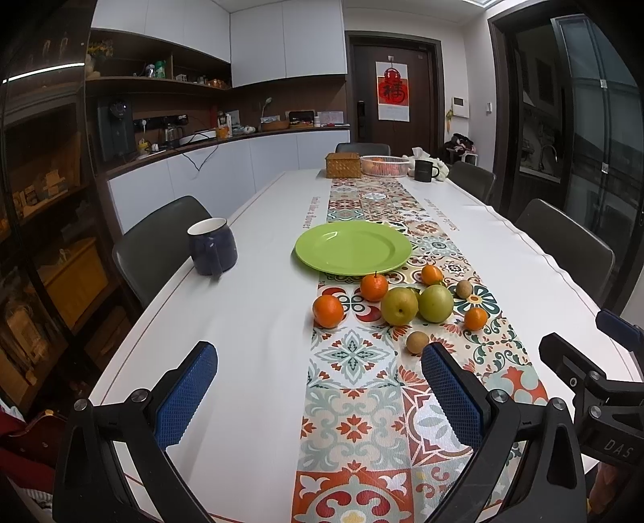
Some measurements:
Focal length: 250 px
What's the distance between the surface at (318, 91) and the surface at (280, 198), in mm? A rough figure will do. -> 1829 mm
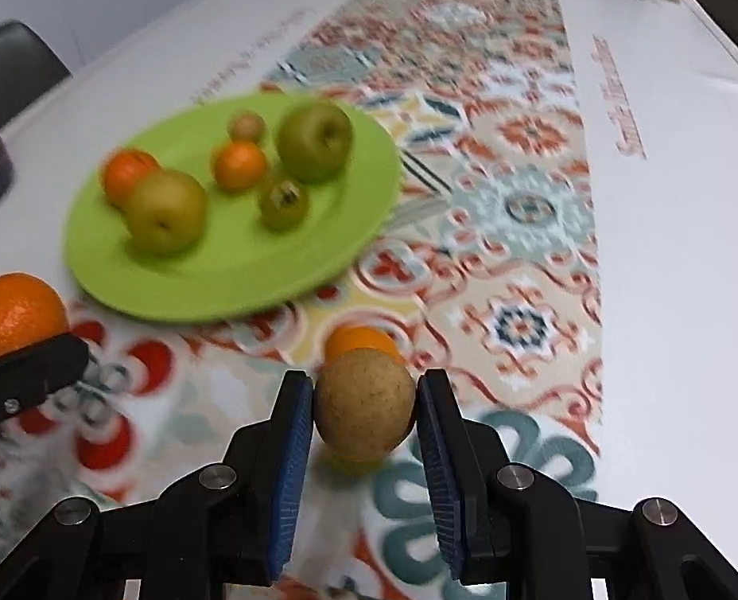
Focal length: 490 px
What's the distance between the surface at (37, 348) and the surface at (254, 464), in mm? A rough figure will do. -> 96 mm
